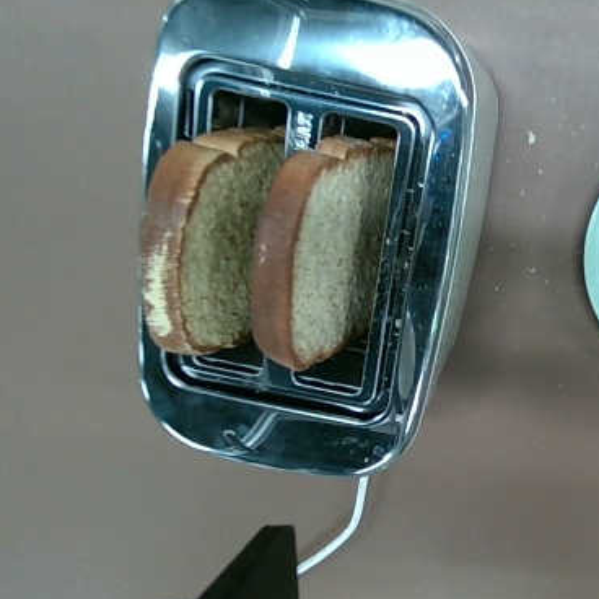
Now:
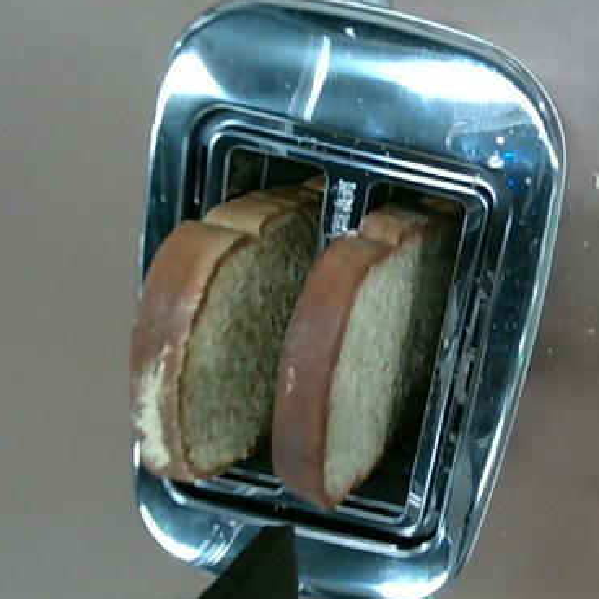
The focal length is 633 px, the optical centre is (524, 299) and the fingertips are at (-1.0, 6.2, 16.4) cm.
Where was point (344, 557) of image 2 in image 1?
[314, 430]
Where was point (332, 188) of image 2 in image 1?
[294, 118]
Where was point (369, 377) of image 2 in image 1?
[326, 264]
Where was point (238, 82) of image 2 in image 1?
[217, 36]
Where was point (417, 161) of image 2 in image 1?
[359, 97]
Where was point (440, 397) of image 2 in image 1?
[385, 288]
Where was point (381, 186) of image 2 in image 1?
[334, 121]
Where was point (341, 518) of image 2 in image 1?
[310, 396]
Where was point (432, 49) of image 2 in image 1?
[366, 7]
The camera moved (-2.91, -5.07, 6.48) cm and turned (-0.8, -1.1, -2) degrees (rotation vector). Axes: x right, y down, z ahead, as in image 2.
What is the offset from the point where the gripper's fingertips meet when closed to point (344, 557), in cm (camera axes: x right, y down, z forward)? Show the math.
In image 1: (314, 430)
Lens distortion: small
With the camera's turn undone = (314, 430) rotated by (0.8, 1.1, 2) degrees = (324, 413)
Shift in y = 413 - 557 = -144 px
Pixels from centre = 413 - 299 = 114 px
Depth = (focal length × move down - pixels from centre × move ahead) / shift = (633 × (-5.07) - 114 × 6.48) / (-144) = (-3209.31 - 738.72) / (-144) = -3948.03 / (-144) = 27.4 cm
Right of the camera ≈ -7.9 cm
Down from the camera ≈ 11.3 cm
Offset = (right, down, depth) - fingertips = (-7.9, 11.3, 27.4) - (-1.0, 6.2, 16.4) = (-6.9, 5.1, 11.0) cm
If I closed now, would that point be between the fingertips? no
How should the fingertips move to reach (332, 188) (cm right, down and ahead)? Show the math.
In image 1: (294, 118)
Lens distortion: small
With the camera's turn undone = (294, 118) rotated by (0.8, 1.1, 2) degrees = (313, 102)
Shift in y = 102 - 188 = -86 px
Pixels from centre = 102 - 299 = -197 px
Depth = (focal length × move down - pixels from centre × move ahead) / shift = (633 × (-5.07) - (-197) × 6.48) / (-86) = (-3209.31 - (-1276.56)) / (-86) = -1932.75 / (-86) = 22.5 cm
Right of the camera = (x - centre x) × depth / focal length = (332 - 524) × 22.5 / 633 = -6.8 cm
Down from the camera = (y - centre y) × depth / focal length = (188 - 299) × 22.5 / 633 = -3.9 cm
Offset = (right, down, depth) - fingertips = (-6.8, -3.9, 22.5) - (-1.0, 6.2, 16.4) = (-5.8, -10.1, 6.1) cm
If I closed now, would that point be between the fingertips? no
